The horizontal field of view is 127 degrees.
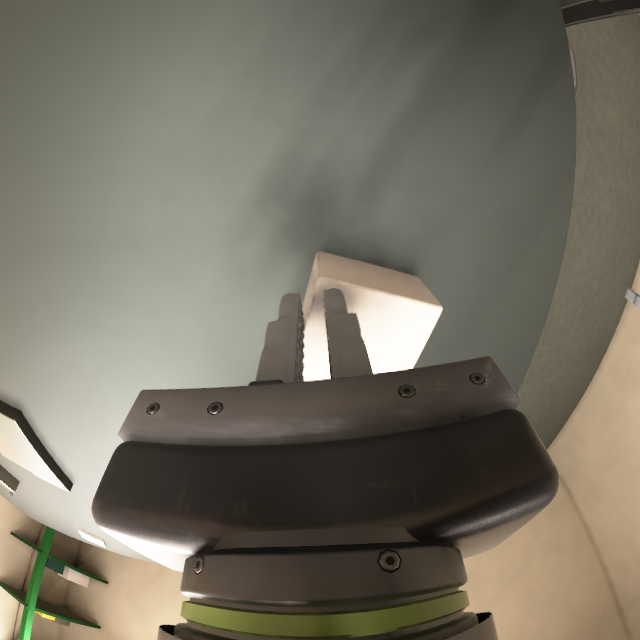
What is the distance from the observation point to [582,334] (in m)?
1.340

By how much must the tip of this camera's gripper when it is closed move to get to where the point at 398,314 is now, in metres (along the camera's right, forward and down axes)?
(0.050, 0.004, 0.004)

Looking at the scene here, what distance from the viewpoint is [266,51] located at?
0.123 m

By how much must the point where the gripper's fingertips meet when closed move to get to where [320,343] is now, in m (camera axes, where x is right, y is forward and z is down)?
(0.004, 0.013, 0.022)

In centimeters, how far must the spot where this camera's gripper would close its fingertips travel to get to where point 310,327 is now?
1.4

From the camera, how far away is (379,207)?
184 mm

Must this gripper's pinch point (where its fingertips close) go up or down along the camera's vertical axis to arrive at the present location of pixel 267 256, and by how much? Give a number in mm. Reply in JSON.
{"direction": "up", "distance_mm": 37}

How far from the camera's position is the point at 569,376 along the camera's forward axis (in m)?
1.546

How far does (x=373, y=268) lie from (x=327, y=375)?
79 mm

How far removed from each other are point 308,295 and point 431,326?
0.269 ft

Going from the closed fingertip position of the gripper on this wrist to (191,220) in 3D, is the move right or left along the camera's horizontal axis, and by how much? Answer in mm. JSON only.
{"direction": "left", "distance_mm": 85}

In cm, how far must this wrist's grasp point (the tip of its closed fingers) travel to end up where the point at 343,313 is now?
3.5

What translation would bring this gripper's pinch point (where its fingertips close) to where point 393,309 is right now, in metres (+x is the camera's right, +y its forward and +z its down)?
(0.047, 0.002, 0.002)

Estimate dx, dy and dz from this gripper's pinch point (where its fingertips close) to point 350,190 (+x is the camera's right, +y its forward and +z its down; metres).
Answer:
(0.024, 0.013, -0.078)

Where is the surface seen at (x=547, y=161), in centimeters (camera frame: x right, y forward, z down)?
(19.0, 16.2, -13.2)

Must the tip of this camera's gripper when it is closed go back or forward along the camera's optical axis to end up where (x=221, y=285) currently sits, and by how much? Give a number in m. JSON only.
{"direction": "forward", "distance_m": 0.042}

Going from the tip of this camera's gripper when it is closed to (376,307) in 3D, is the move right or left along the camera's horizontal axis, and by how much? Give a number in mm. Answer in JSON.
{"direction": "right", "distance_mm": 36}

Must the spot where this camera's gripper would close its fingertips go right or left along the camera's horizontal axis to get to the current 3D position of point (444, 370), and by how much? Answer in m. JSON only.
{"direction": "right", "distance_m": 0.038}

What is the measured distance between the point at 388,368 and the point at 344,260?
3.10 inches

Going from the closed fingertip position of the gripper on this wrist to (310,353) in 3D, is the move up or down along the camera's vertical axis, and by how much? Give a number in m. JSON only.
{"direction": "down", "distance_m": 0.029}
